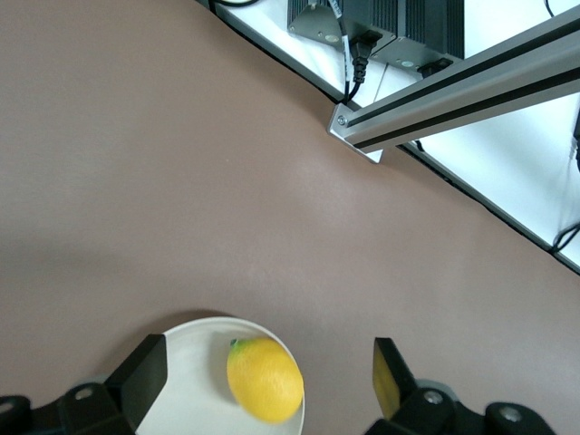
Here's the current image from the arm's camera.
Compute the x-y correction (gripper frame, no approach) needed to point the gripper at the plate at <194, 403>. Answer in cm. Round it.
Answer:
Left 8 centimeters, down 12 centimeters
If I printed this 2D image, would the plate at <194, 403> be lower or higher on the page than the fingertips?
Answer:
Lower
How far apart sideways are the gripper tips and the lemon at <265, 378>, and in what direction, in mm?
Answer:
Left 14 millimeters
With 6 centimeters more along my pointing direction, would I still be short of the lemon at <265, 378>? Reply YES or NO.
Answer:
YES
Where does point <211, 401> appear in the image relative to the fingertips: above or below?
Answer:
Below
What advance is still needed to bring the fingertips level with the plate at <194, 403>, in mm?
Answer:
151 millimeters
